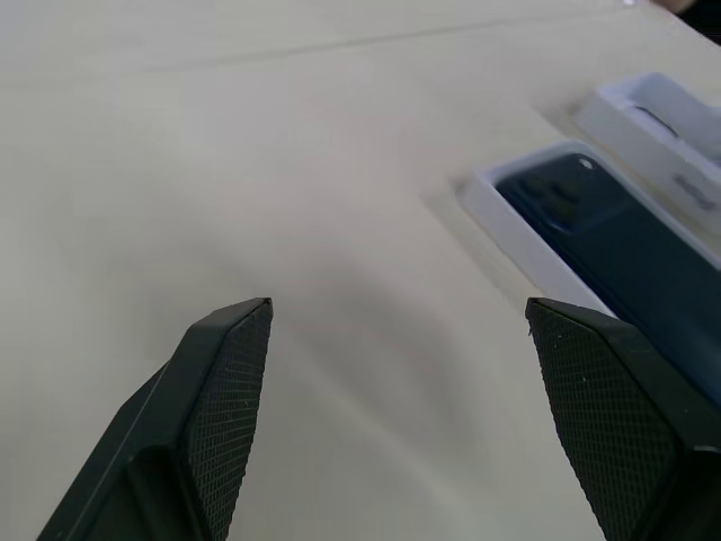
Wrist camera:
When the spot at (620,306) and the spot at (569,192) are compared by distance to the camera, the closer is the spot at (620,306).
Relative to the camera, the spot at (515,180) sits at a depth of 21 cm.
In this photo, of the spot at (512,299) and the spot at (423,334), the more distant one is the spot at (512,299).
